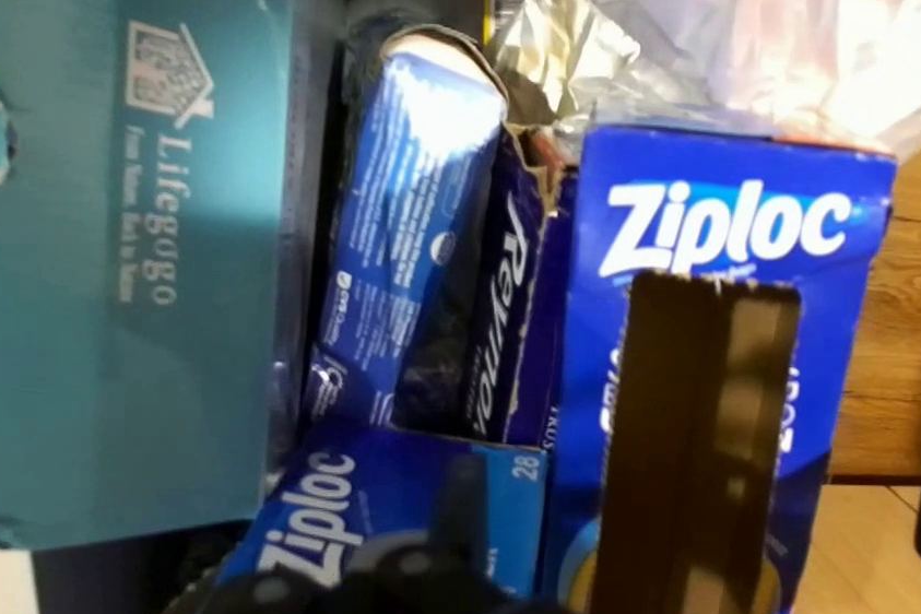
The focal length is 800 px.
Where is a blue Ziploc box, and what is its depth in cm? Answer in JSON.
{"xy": [396, 311], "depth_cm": 28.6}
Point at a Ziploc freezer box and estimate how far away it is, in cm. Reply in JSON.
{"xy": [716, 199], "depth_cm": 15.1}
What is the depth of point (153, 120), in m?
0.193
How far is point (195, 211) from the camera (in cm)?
20.6
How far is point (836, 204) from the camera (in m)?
0.150
